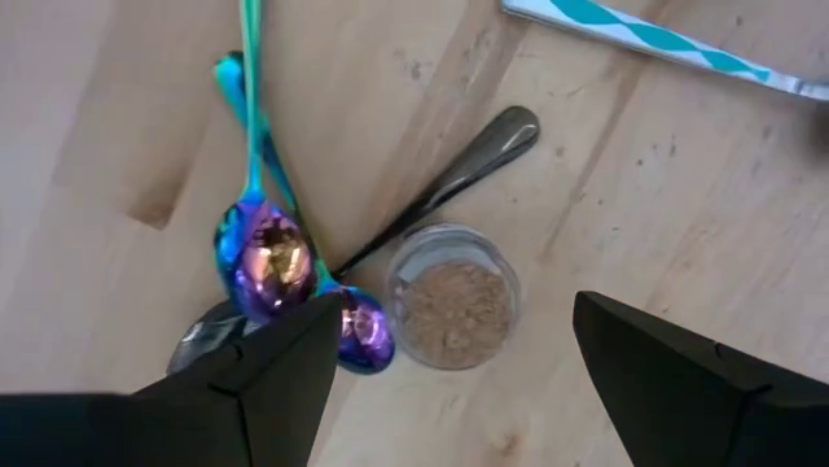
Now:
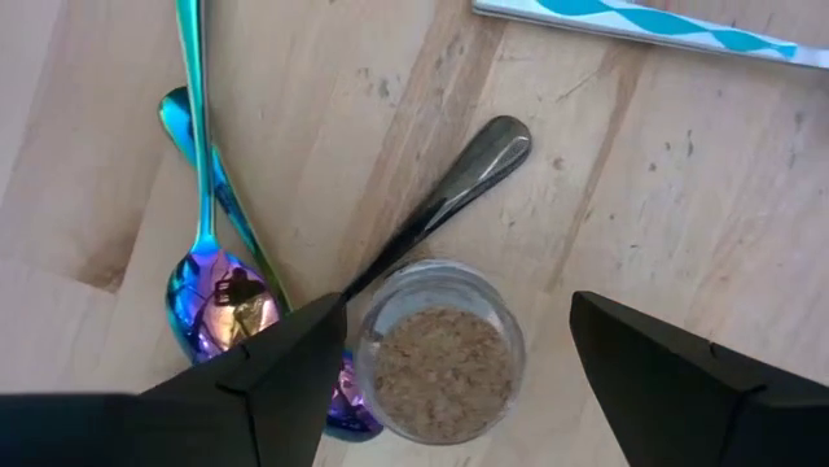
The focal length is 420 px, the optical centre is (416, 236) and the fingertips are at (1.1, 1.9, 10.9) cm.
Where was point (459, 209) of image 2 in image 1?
[471, 183]
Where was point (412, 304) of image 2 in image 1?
[434, 257]
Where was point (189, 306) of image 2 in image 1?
[232, 247]
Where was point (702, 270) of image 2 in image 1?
[670, 254]
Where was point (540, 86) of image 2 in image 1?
[552, 83]
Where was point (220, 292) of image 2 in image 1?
[258, 237]
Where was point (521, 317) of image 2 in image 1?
[520, 275]
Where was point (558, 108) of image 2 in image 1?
[565, 104]
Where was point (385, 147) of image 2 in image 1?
[412, 123]
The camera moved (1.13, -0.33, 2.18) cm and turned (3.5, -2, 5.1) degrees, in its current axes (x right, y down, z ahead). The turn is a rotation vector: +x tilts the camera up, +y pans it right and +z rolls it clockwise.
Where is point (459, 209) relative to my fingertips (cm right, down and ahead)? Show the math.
Same point in image 1: (471, 183)
Lens distortion: small
With the camera's turn undone = (471, 183) rotated by (-3.5, 2, -5.1) degrees = (482, 203)
Shift in x = 482 - 459 = 23 px
Pixels from centre = 482 - 416 = 66 px
Depth = (focal length · move right - pixels from centre · move ahead) / shift = (420 · 1.13 - 66 · 2.18) / 23 = (474.6 - 143.88) / 23 = 330.72 / 23 = 14.4 cm
Right of the camera = (x - centre x) · depth / focal length = (459 - 416) · 14.4 / 420 = 1.5 cm
Down from the camera = (y - centre y) · depth / focal length = (209 - 236) · 14.4 / 420 = -0.9 cm
Offset = (right, down, depth) - fingertips = (1.5, -0.9, 14.4) - (1.1, 1.9, 10.9) = (0.4, -2.8, 3.5) cm
Between the fingers? no
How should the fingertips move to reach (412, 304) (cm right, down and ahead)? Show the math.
Same point in image 1: (434, 257)
Lens distortion: small
With the camera's turn undone = (434, 257) rotated by (-3.5, 2, -5.1) degrees = (452, 281)
Shift in x = 452 - 412 = 40 px
Pixels from centre = 452 - 416 = 36 px
Depth = (focal length · move right - pixels from centre · move ahead) / shift = (420 · 1.13 - 36 · 2.18) / 40 = (474.6 - 78.48) / 40 = 396.12 / 40 = 9.9 cm
Right of the camera = (x - centre x) · depth / focal length = (412 - 416) · 9.9 / 420 = -0.1 cm
Down from the camera = (y - centre y) · depth / focal length = (304 - 236) · 9.9 / 420 = 1.6 cm
Offset = (right, down, depth) - fingertips = (-0.1, 1.6, 9.9) - (1.1, 1.9, 10.9) = (-1.2, -0.3, -1.0) cm
Between the fingers? yes
